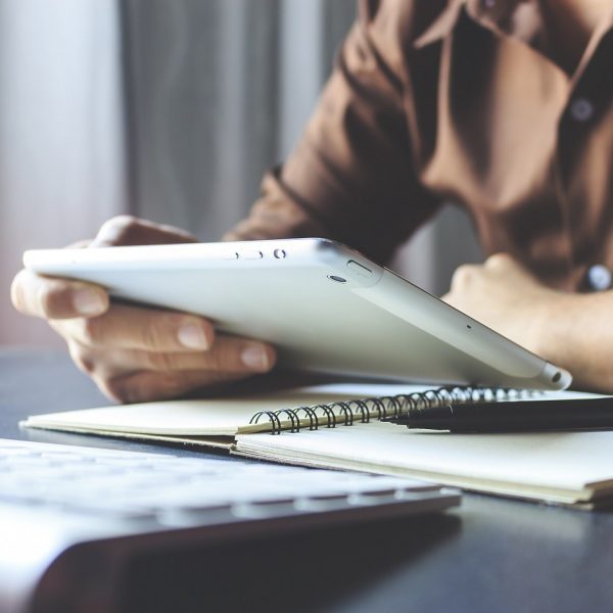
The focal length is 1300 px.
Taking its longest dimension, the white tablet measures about 26.7 centimeters.
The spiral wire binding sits 63.4 centimeters from the camera.
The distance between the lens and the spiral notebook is 56.8 centimeters.
